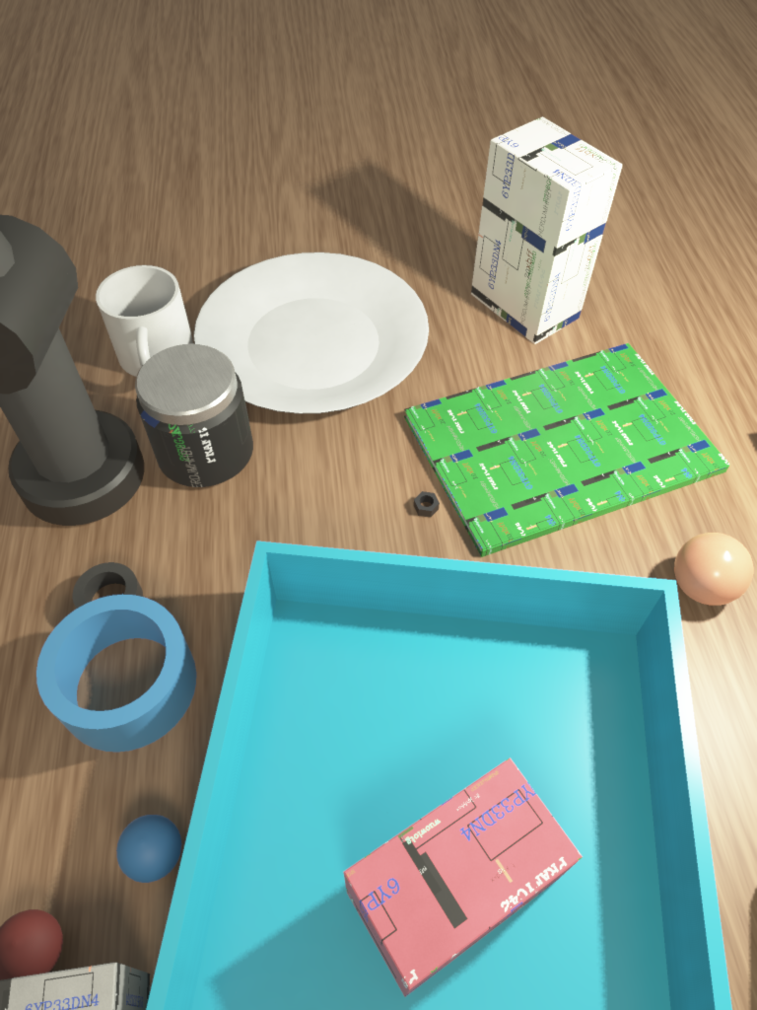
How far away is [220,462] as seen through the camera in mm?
655

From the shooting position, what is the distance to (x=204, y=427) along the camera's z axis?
2.024ft

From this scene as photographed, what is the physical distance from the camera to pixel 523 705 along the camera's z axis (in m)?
0.56

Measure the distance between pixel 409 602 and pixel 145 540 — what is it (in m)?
0.23

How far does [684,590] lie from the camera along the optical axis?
60.1 cm

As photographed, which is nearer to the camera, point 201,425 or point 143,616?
point 143,616

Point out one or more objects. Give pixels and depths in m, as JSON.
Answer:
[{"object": "ball", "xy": [29, 944], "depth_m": 0.444}, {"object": "jar", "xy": [194, 414], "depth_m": 0.604}]

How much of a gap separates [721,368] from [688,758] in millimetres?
444

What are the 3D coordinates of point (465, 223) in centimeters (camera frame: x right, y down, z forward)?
(10.3, -33.1, 90.5)

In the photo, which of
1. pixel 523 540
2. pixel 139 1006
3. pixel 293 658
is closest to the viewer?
pixel 139 1006

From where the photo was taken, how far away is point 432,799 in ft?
1.73

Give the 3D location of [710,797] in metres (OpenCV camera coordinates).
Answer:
(0.228, 0.201, 0.530)

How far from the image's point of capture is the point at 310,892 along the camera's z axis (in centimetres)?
49.2

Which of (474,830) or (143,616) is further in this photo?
(143,616)

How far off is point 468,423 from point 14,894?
1.650ft

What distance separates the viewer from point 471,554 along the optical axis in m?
0.64

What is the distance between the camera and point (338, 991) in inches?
18.17

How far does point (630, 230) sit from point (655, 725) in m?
0.61
